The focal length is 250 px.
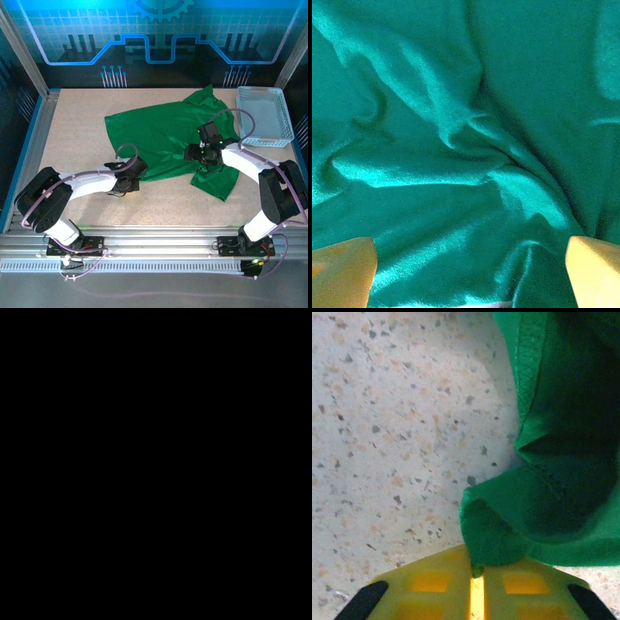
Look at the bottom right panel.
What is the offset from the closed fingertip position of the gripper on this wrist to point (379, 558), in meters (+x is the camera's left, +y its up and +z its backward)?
(0.036, 0.000, -0.001)

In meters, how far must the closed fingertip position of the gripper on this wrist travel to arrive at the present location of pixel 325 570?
0.057

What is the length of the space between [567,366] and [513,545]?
61 millimetres

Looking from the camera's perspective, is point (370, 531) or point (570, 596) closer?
point (570, 596)

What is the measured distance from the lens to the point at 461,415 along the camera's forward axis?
8.8 cm

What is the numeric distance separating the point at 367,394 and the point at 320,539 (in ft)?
0.185

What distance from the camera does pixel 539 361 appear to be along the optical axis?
8.0 centimetres

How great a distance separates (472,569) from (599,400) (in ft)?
0.230

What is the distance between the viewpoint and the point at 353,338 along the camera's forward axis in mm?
86

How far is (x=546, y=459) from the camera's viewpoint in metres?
0.083

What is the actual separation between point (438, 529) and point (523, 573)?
3.5 centimetres

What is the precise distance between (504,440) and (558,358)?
32 mm

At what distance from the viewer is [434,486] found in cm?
9.1

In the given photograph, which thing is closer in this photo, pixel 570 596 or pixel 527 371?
pixel 570 596

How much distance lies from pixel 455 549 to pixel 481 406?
0.163 feet

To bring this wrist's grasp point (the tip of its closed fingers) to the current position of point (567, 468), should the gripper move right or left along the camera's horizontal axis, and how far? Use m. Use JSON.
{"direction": "right", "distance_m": 0.029}

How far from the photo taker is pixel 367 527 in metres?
0.093

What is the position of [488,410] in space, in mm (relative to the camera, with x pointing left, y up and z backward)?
(-8, 19, -87)

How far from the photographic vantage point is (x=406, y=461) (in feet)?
0.295

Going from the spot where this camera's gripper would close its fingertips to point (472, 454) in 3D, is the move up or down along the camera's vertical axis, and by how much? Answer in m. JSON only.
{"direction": "up", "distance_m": 0.038}

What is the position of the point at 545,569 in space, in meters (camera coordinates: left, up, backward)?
(-0.022, -0.029, -0.069)

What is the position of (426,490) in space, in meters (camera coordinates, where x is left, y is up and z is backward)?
(0.014, -0.009, -0.091)

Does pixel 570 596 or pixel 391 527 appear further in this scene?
pixel 391 527

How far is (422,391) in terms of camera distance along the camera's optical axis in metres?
0.087

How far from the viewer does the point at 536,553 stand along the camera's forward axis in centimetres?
8.5
